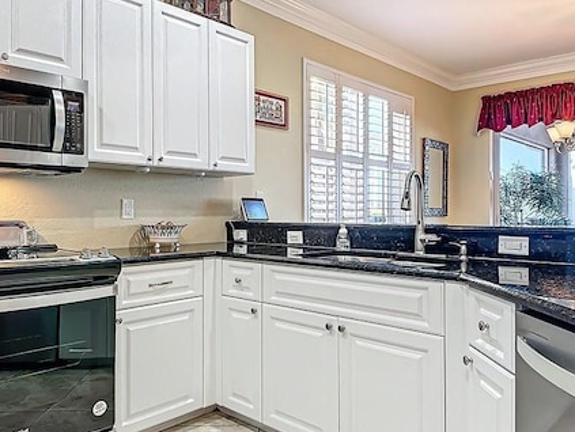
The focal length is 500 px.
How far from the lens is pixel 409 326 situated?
1899mm

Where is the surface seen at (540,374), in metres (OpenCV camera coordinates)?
(0.64, 0.40, 1.29)

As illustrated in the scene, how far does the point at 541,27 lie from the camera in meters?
4.40

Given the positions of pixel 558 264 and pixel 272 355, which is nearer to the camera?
pixel 558 264

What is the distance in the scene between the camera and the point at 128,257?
235 centimetres

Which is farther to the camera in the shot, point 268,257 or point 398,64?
point 398,64

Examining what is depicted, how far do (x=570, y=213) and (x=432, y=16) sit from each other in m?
2.84

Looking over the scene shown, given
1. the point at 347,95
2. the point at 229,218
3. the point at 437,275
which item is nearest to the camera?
the point at 437,275

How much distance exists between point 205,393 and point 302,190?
1.78 meters

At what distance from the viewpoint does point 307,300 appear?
2.26 meters

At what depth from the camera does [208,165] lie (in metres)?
2.87

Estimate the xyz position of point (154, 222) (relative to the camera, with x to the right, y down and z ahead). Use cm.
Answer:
(-80, 4, 297)

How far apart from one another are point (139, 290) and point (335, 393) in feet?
3.32

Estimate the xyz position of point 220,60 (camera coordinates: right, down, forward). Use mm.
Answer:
(-393, -917, 2913)

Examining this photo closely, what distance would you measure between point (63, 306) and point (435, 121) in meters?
4.83

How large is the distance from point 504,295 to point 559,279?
320 millimetres

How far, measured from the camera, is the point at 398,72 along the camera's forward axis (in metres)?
5.13

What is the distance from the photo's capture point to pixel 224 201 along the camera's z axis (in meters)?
3.39

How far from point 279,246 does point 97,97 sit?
1295 mm

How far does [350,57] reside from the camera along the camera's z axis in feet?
14.6

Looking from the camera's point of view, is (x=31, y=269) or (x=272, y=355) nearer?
(x=31, y=269)

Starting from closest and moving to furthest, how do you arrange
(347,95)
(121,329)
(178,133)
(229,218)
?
(121,329), (178,133), (229,218), (347,95)

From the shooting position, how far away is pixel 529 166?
19.3 feet
